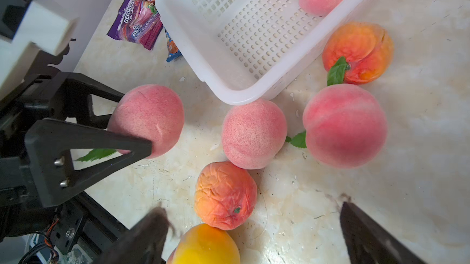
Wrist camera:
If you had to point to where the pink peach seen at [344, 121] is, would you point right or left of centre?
right
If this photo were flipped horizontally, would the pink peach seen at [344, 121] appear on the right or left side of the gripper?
left
